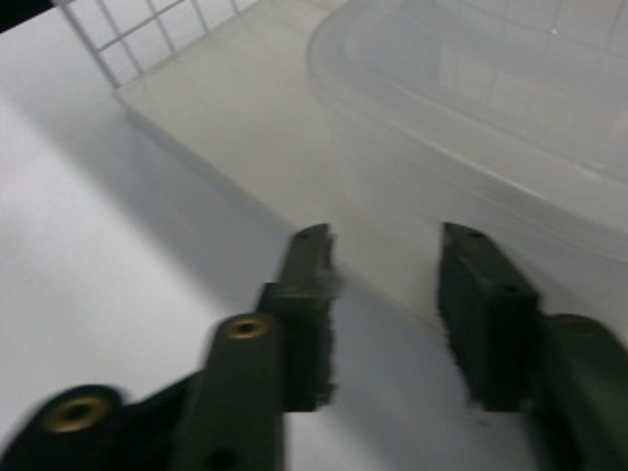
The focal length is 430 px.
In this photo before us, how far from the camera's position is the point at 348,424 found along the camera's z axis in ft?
0.464

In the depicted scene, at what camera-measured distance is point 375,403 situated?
0.143m

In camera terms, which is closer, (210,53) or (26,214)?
(26,214)

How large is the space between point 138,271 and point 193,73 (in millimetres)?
123

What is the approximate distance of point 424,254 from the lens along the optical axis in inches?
6.31

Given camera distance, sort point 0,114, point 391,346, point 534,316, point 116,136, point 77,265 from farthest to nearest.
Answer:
1. point 0,114
2. point 116,136
3. point 77,265
4. point 391,346
5. point 534,316

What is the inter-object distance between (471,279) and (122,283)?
0.161 metres

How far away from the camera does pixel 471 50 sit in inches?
8.53

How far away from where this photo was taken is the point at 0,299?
0.656 feet

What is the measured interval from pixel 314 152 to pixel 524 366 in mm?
145

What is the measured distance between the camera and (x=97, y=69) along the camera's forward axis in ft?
0.962

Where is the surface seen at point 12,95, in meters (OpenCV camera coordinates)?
(-0.194, -0.091, 0.292)

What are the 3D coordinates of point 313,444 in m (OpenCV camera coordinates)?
(0.000, 0.069, 0.140)

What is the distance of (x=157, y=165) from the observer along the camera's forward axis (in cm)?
23.0

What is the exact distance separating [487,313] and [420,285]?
9.0 centimetres

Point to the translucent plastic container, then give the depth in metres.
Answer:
[564,126], 0.180 metres

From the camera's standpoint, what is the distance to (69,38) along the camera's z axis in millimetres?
322

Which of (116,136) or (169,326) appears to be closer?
(169,326)
